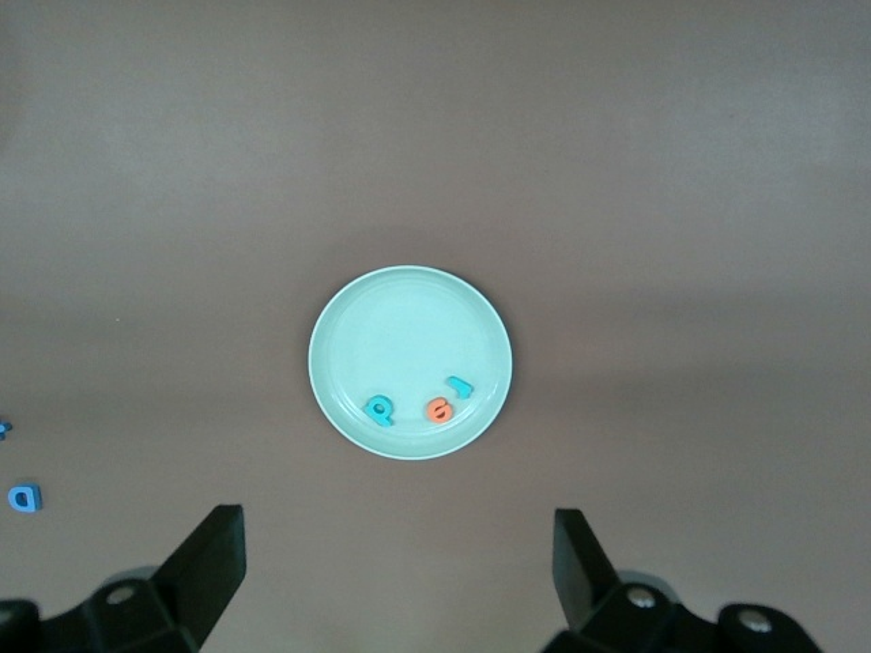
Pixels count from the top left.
<question>If the hand keeps moving straight where it points, how far until the fingertips are level with the blue plate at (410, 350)? Use mm. No need to be exact. Answer in JSON.</question>
<answer>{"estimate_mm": 368}</answer>
